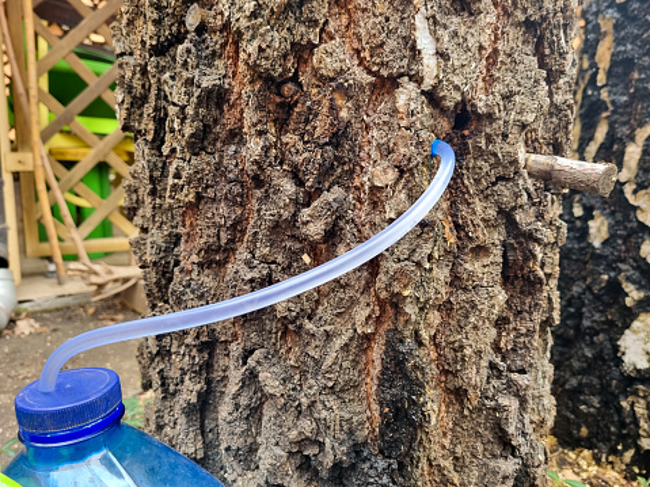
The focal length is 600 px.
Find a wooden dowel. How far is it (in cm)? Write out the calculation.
Pixel: (573, 174)
Edge pixels: (527, 164), (615, 182)
Size in pixels = √((615 − 527)² + (182 − 164)²) = 90 px
True size ≈ 5.1 cm
Distance from the camera = focal length × true size ÷ size in pixels = 600 × 5.1 ÷ 90 = 34.0 cm
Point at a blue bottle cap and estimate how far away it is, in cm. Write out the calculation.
Pixel: (69, 406)
Edge pixels: (18, 423), (121, 388)
Size in pixels = √((121 − 18)² + (423 − 388)²) = 109 px
True size ≈ 5.0 cm
Distance from the camera = focal length × true size ÷ size in pixels = 600 × 5.0 ÷ 109 = 27.5 cm
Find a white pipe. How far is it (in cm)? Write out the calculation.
Pixel: (258, 295)
Edge pixels: (38, 388), (449, 177)
Size in pixels = √((449 − 38)² + (388 − 177)²) = 462 px
True size ≈ 22.2 cm
Distance from the camera = focal length × true size ÷ size in pixels = 600 × 22.2 ÷ 462 = 28.8 cm
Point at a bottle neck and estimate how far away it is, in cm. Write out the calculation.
Pixel: (72, 433)
Edge pixels: (25, 445), (121, 418)
Size in pixels = √((121 − 25)² + (445 − 418)²) = 100 px
True size ≈ 4.6 cm
Distance from the camera = focal length × true size ÷ size in pixels = 600 × 4.6 ÷ 100 = 27.6 cm
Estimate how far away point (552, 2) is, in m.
0.356
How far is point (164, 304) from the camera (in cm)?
38.7
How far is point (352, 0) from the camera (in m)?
0.313
